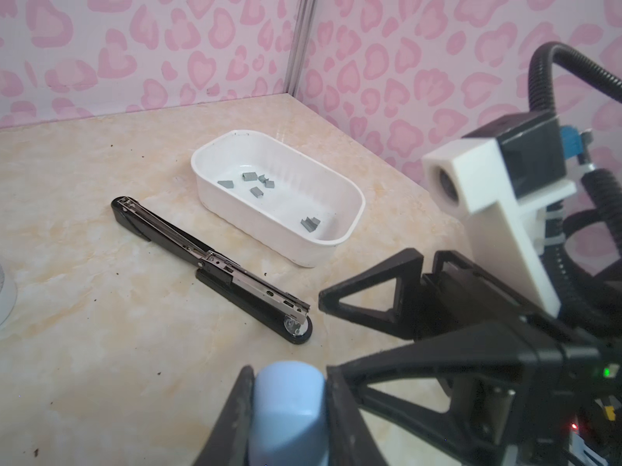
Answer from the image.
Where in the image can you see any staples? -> (248, 176)
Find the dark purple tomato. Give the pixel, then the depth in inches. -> I can't find the dark purple tomato in this picture.
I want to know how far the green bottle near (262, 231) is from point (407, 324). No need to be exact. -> I can't see the green bottle here.
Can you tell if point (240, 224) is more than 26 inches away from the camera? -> nope
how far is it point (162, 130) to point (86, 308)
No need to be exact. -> 14 inches
